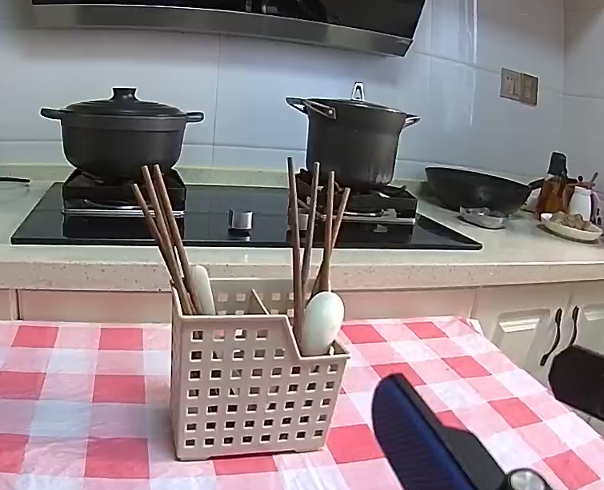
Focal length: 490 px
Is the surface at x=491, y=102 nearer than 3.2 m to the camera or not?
Yes.
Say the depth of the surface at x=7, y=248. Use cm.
Roughly 57.8 cm.
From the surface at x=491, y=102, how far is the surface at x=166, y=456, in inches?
Roughly 54.8 in.
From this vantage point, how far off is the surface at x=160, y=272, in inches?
Roughly 24.0 in.
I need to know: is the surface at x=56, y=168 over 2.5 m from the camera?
No.
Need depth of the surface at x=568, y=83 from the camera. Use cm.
Roughly 147.7 cm.
